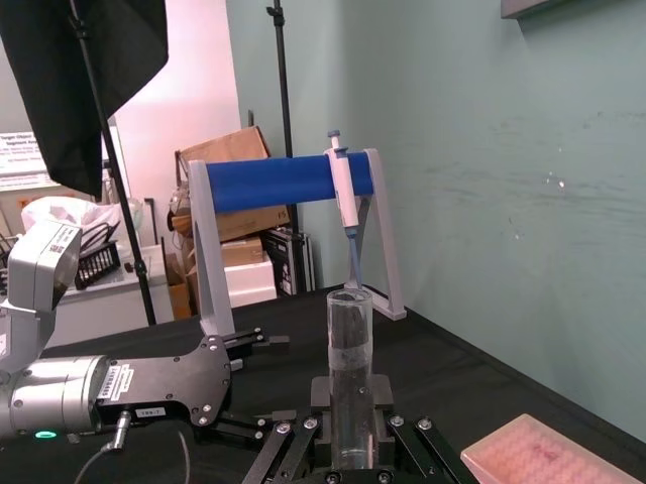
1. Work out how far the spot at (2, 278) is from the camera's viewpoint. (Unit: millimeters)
Somewhere near 1070 mm.
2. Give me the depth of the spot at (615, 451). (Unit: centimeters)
Maybe 37 cm.
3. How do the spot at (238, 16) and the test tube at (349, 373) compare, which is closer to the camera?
The closer one is the test tube at (349, 373).
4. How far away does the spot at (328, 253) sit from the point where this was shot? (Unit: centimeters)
Roughly 168 cm.
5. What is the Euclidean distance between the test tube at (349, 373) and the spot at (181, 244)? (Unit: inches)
About 89 in, straight-line.
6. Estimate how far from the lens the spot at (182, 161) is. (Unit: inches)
Roughly 68 in from the viewpoint.
